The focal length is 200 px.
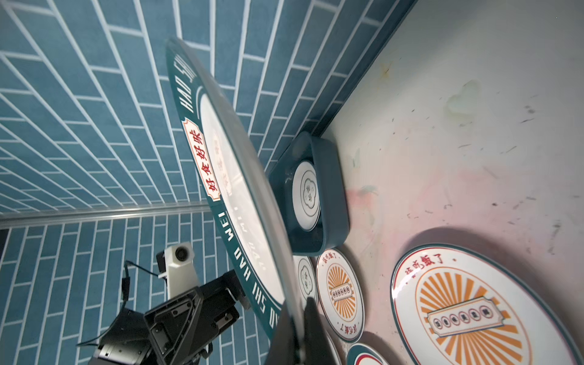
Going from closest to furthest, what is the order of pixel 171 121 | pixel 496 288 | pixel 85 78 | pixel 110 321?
1. pixel 496 288
2. pixel 85 78
3. pixel 171 121
4. pixel 110 321

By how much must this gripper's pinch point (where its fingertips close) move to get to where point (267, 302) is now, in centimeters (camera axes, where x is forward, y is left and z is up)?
(4.7, 1.9, -2.1)

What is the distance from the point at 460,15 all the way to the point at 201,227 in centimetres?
86.6

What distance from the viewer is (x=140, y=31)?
26.8cm

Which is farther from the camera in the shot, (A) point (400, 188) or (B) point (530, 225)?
(A) point (400, 188)

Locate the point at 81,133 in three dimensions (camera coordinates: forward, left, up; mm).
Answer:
(397, 416, 105)

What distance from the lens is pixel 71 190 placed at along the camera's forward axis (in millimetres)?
572

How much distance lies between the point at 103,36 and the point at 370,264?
511 millimetres

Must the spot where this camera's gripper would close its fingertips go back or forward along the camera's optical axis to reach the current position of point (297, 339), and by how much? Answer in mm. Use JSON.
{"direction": "back", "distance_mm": 23}

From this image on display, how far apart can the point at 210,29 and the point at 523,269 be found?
442mm

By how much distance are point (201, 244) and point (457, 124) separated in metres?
0.82

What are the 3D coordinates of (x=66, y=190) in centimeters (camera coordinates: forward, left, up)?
(56.7, 63.8, 0.2)

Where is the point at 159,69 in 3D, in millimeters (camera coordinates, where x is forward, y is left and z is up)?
(316, 211, 176)

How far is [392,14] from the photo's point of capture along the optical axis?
0.31 m

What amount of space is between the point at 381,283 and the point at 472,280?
0.15 m

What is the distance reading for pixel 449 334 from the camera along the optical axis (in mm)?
258

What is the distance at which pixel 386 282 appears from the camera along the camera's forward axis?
1.149 feet

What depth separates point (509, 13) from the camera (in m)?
0.20

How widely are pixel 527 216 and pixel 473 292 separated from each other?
9.6cm

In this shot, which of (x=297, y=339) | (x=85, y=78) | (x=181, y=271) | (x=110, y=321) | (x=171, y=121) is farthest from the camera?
(x=110, y=321)

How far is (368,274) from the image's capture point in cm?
38.8

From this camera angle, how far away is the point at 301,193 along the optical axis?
0.57 metres

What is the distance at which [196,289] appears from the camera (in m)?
0.24

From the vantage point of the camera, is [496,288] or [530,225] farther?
[496,288]

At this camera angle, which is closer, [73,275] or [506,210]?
[506,210]

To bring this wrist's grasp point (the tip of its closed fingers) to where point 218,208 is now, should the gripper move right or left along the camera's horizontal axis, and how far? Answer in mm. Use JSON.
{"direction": "left", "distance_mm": 63}

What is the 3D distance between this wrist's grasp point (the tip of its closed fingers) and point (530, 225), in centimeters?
23.7
